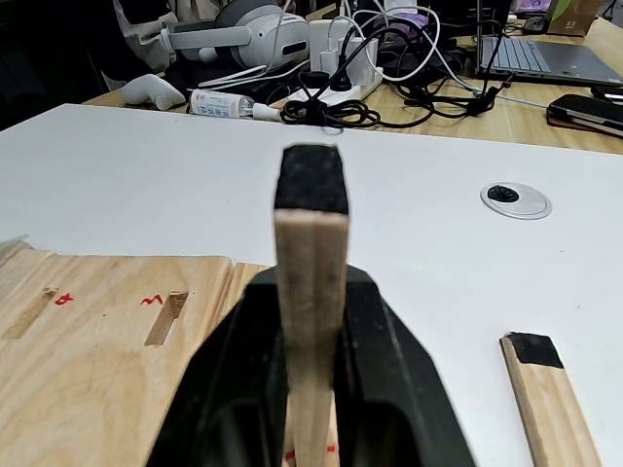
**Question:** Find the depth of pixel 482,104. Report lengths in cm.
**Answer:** 44.4 cm

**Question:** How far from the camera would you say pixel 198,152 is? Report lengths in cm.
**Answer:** 38.4 cm

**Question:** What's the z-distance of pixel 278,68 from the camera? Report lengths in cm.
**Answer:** 53.8 cm

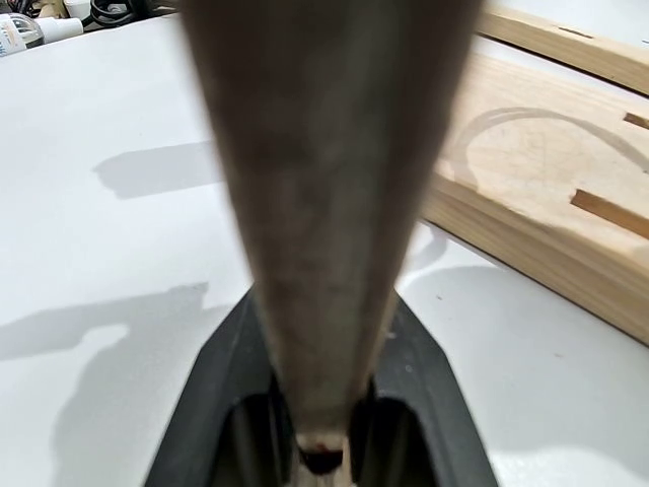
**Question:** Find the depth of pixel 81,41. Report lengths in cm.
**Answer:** 30.3 cm

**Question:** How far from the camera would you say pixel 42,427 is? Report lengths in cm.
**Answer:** 9.6 cm

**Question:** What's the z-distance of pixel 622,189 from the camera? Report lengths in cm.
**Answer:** 12.2 cm

